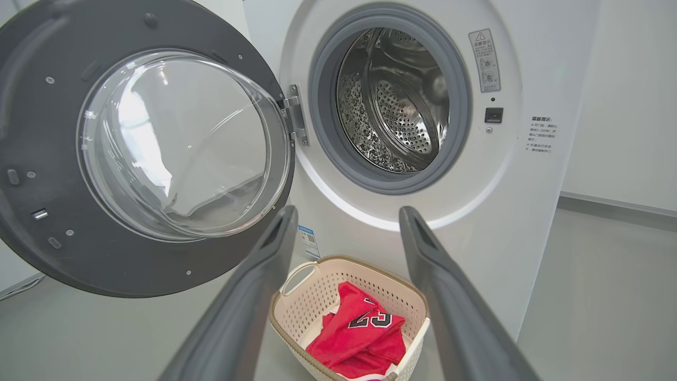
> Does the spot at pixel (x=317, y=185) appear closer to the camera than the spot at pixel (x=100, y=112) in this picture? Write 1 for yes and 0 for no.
0
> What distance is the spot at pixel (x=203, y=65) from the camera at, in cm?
37.6 cm
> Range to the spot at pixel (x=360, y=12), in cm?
41.1 cm
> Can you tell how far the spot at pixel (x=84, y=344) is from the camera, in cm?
70.7 cm
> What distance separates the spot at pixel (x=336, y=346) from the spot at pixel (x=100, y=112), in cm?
53.4 cm
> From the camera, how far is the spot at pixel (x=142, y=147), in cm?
33.4 cm
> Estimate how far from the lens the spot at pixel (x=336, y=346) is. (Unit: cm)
52.0 cm
